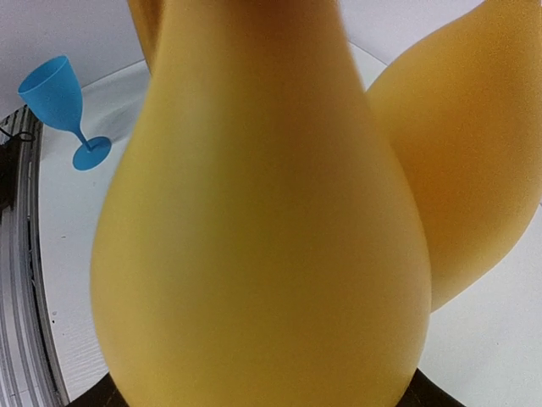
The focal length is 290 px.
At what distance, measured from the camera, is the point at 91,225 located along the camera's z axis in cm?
34.3

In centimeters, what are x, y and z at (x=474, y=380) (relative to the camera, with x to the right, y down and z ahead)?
(22.4, 18.8, 21.5)

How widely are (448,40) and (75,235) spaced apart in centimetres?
42.1

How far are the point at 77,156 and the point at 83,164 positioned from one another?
0.029 metres

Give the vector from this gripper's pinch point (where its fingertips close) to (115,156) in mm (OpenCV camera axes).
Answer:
(-233, -126, 318)

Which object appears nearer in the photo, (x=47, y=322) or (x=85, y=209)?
(x=47, y=322)

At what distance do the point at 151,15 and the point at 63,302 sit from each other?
0.361 metres

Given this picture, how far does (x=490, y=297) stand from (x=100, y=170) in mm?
563

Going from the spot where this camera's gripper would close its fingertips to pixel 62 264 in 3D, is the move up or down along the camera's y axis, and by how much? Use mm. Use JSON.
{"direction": "down", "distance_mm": 28}

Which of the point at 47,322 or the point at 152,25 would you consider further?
the point at 47,322

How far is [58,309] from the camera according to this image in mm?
279

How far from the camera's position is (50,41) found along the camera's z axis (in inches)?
16.67

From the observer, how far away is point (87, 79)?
54.0cm

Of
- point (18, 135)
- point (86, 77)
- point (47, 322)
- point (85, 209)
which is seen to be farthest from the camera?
point (86, 77)

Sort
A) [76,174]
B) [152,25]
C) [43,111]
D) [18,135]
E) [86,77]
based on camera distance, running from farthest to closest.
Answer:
[86,77], [18,135], [76,174], [43,111], [152,25]

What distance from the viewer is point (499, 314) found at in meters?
0.251

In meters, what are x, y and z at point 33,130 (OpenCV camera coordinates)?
(-0.494, -0.157, 0.471)

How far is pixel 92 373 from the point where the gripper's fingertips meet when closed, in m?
0.271

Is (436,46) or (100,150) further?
(100,150)

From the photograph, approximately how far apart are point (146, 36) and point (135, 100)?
509 mm

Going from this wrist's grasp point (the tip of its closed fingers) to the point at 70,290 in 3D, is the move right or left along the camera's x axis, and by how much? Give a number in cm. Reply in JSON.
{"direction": "left", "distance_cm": 23.9}

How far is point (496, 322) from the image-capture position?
246 mm

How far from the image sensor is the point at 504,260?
0.938 ft

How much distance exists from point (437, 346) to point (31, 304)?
48.9 centimetres

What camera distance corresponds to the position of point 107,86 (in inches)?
21.10

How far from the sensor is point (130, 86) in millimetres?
522

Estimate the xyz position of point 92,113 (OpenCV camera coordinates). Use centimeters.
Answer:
(-33.8, -17.8, 48.4)
